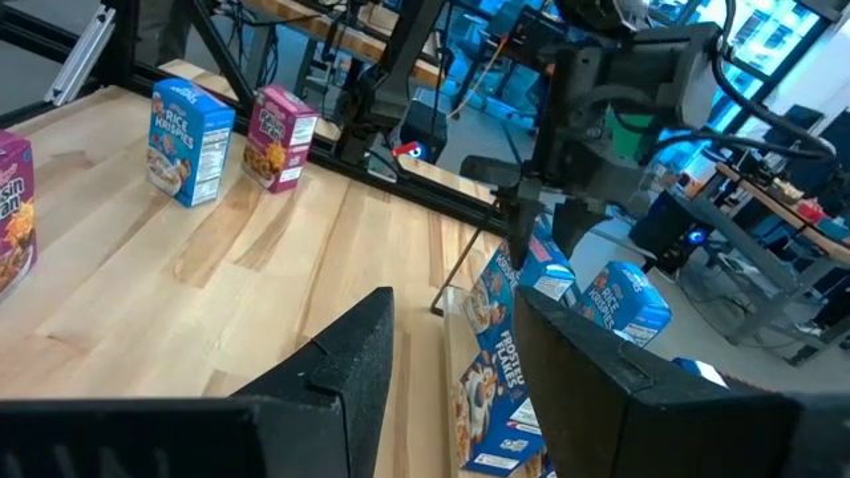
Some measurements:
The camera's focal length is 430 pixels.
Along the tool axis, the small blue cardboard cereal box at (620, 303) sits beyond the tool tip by 283 millimeters.
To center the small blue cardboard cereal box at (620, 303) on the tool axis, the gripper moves 187 millimeters right and 157 millimeters down.
